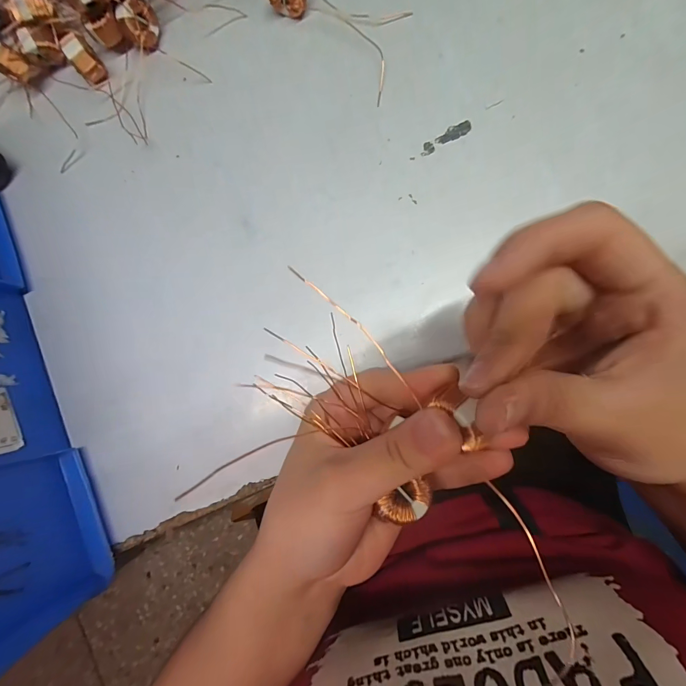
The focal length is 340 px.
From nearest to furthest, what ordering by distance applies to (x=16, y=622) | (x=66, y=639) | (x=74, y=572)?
(x=16, y=622)
(x=74, y=572)
(x=66, y=639)

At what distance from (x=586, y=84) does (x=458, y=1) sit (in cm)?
9.5

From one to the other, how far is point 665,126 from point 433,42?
0.143 m

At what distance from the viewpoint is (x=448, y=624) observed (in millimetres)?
175

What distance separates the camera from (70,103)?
9.29 inches

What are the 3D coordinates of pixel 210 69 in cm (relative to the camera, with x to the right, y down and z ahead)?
(-9.0, -18.6, 23.4)

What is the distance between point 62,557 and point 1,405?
0.094 meters

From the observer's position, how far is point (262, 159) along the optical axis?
0.228 metres

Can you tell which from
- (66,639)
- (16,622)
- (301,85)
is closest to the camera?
(16,622)

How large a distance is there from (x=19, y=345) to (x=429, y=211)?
0.913 ft

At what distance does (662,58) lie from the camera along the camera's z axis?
20.0 cm

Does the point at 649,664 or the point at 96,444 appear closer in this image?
the point at 649,664

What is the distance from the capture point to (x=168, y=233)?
0.232m

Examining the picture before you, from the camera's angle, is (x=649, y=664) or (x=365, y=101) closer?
(x=649, y=664)

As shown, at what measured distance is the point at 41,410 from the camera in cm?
22.2

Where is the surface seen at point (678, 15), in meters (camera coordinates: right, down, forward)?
(0.195, -0.191, 0.200)

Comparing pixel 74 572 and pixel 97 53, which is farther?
pixel 97 53

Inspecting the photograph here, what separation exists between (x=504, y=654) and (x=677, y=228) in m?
0.241

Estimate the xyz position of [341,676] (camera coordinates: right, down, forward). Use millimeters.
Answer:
(-1, 162, 168)

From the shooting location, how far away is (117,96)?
233 millimetres

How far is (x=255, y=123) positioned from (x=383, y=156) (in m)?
0.090

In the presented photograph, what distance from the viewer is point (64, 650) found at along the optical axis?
937mm

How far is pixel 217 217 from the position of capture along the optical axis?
22.8 centimetres
